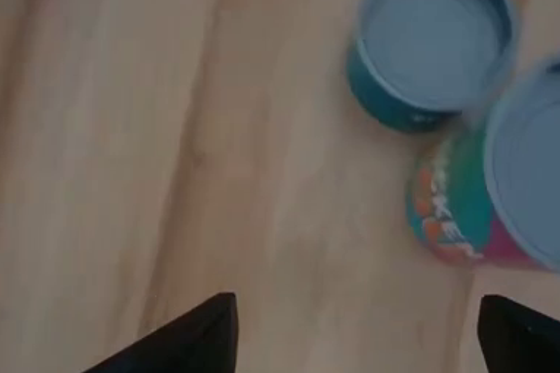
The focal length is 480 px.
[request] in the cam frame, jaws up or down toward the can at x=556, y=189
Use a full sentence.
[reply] To be aimed dead at the can at x=556, y=189, I should move in my camera view up.
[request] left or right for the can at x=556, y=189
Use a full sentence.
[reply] In this image, the can at x=556, y=189 sits on the gripper's right.
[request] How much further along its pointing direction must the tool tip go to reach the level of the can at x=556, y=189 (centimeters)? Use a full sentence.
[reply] The forward distance from the fingertips along the tool axis to the can at x=556, y=189 is 4 centimetres.
